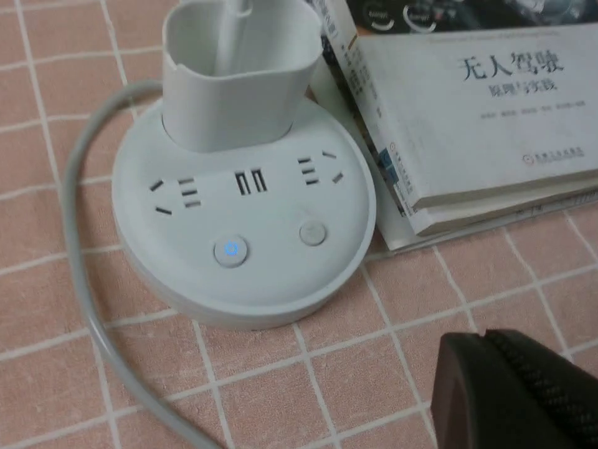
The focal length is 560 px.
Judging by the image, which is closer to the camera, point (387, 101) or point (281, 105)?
point (281, 105)

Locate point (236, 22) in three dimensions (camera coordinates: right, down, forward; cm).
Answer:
(-2.8, -9.0, 25.1)

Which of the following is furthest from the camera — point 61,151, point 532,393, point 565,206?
point 565,206

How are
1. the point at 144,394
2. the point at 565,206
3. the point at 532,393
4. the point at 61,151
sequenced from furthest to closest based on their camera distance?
the point at 565,206
the point at 61,151
the point at 144,394
the point at 532,393

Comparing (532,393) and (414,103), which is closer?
(532,393)

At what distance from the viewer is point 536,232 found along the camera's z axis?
0.353 metres

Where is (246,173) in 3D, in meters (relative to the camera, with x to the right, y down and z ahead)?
(-0.026, -0.026, 0.284)

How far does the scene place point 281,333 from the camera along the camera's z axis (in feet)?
0.954

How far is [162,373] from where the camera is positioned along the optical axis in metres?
0.269

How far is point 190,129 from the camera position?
26.7cm

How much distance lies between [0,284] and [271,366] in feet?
0.457

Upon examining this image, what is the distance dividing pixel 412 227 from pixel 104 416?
0.621 ft

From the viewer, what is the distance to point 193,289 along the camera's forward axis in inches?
10.11

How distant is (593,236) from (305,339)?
0.652 feet

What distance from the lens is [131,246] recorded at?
26.1 centimetres

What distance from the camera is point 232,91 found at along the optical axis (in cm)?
24.3

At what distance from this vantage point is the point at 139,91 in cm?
32.9

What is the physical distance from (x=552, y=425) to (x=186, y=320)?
21.7cm

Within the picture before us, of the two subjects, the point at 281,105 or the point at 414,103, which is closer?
the point at 281,105

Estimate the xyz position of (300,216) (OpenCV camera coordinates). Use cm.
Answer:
(0.1, -0.4, 28.1)

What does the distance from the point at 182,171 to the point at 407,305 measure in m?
0.142

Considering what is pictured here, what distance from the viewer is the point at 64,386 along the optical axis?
0.842 ft

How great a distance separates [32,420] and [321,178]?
179mm
